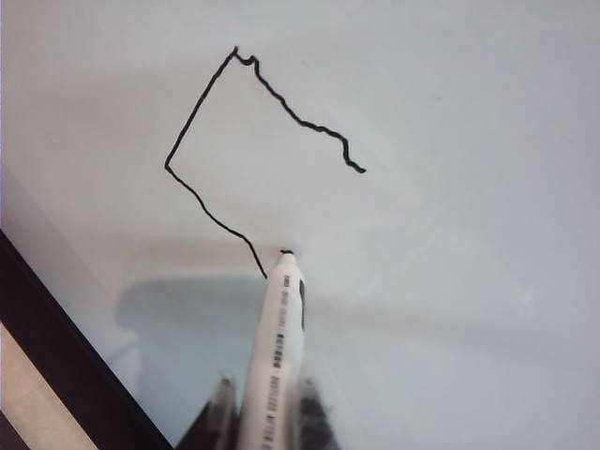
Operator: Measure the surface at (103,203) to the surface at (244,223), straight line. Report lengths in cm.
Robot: 10.6
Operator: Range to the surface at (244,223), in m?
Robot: 0.195
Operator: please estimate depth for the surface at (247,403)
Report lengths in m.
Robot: 0.086
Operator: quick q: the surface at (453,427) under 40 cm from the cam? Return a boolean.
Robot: true
